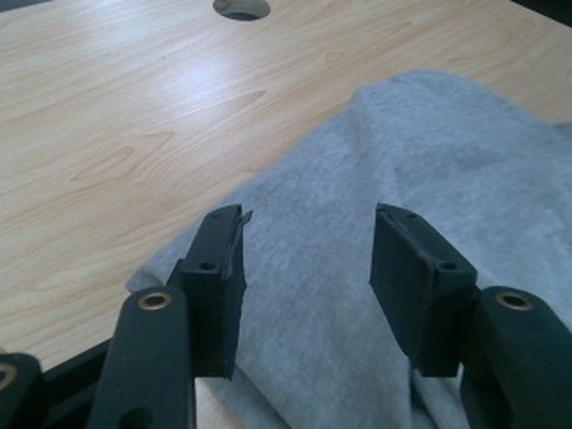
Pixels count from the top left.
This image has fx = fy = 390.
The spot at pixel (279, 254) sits 16 centimeters from the camera.
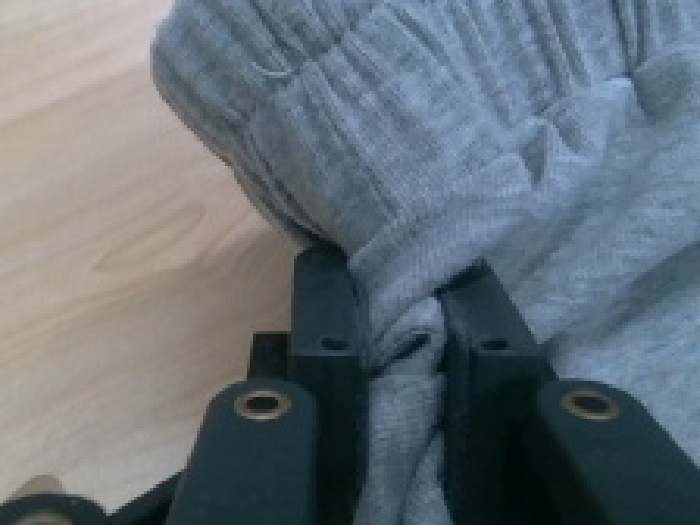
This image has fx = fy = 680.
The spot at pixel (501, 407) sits 8 centimeters from the camera.
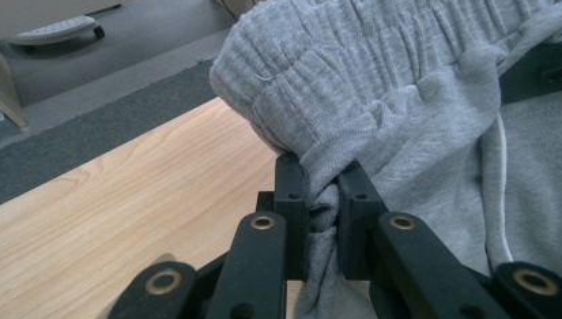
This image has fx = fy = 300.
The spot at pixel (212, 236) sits 25 centimeters from the camera.
